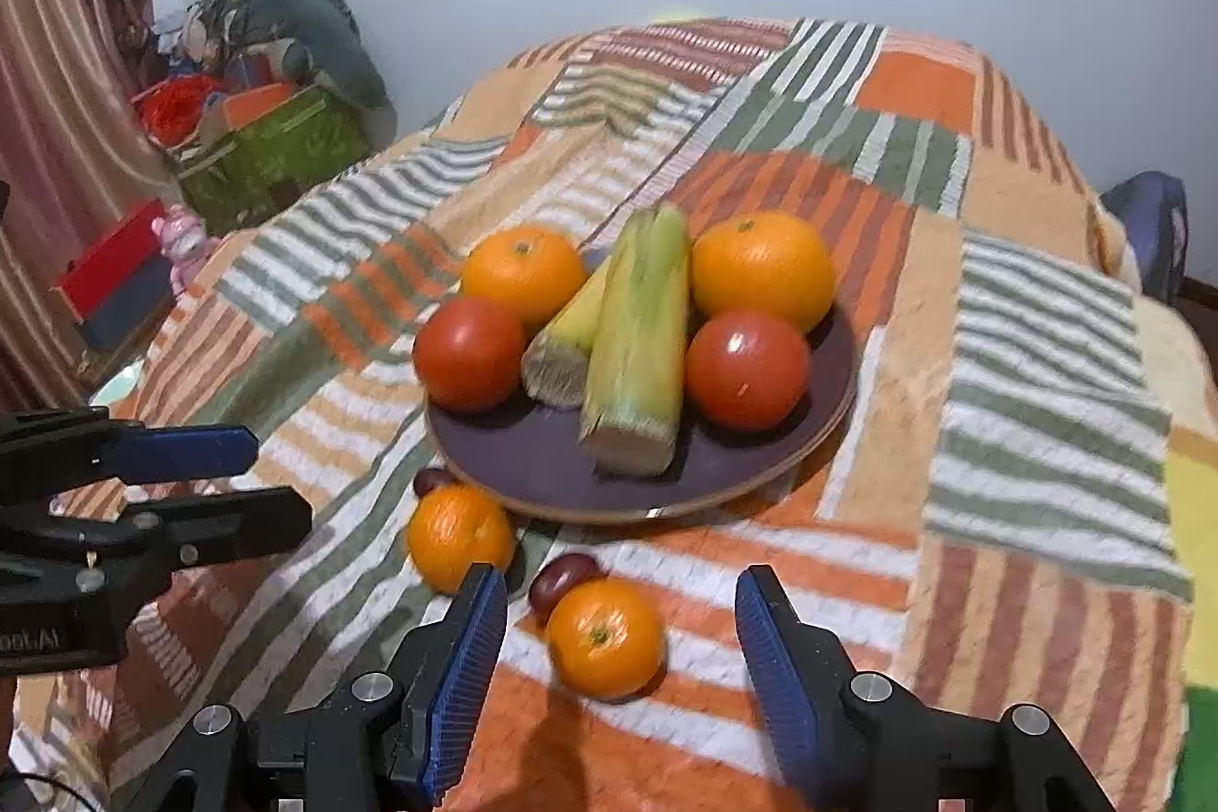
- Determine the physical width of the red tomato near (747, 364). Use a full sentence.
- Measured across, the red tomato near (747, 364) comes to 0.044 m.
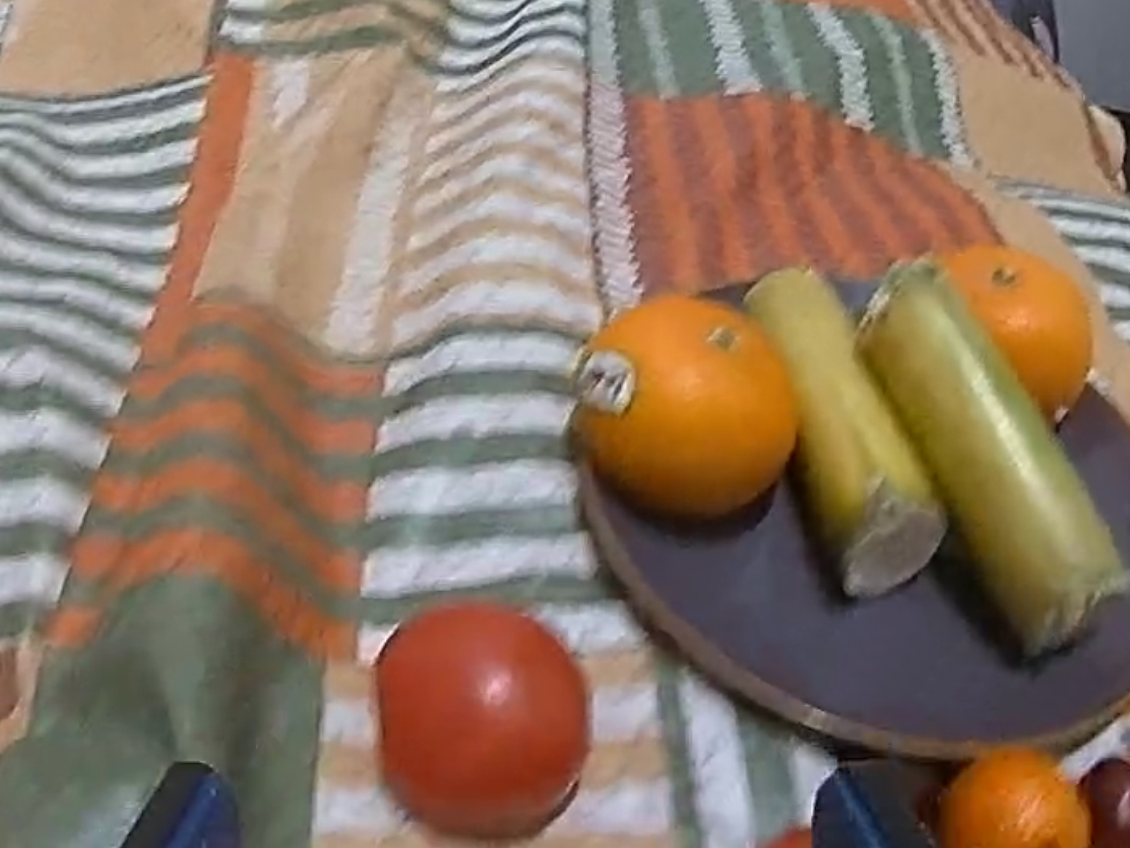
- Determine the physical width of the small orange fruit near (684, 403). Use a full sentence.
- Measured across, the small orange fruit near (684, 403) comes to 0.059 m.
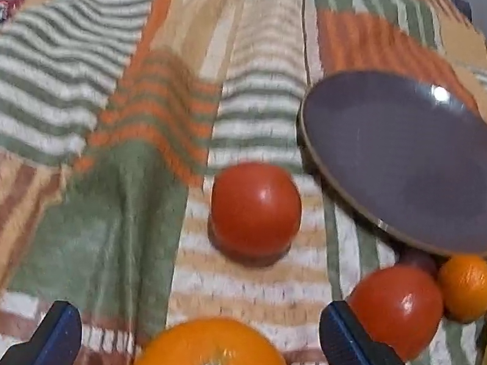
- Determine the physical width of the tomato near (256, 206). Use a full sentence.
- Measured across, the tomato near (256, 206) comes to 0.046 m.
